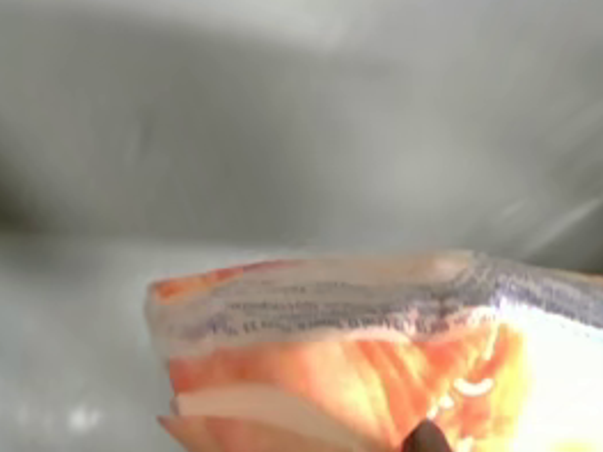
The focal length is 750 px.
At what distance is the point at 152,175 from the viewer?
0.21 meters

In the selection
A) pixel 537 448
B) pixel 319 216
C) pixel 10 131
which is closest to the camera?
pixel 537 448

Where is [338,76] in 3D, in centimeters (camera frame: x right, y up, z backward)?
(1.1, 4.3, -21.2)

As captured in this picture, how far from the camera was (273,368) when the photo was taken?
7.9 centimetres

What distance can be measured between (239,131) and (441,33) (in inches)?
2.57

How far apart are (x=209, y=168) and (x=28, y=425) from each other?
9.1 cm

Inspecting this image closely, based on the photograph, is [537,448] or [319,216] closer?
[537,448]

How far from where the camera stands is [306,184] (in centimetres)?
21.6

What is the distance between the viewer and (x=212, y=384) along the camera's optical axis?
3.14 inches

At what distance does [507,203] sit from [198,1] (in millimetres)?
110

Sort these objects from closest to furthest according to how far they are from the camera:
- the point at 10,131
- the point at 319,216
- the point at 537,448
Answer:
the point at 537,448 < the point at 10,131 < the point at 319,216

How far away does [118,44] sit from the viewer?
19.9cm

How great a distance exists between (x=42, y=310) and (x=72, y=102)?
2.32 inches

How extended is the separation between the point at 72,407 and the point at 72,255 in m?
0.04

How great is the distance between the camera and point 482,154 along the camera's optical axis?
224 millimetres

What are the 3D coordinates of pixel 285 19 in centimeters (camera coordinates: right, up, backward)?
(-0.4, 5.7, -20.6)

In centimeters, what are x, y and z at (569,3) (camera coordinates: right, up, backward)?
(8.1, 6.7, -22.0)

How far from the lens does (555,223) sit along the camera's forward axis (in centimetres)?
23.3

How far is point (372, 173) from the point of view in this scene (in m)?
0.22

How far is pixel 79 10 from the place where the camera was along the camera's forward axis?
0.20 meters

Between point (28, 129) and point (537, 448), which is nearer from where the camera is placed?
point (537, 448)
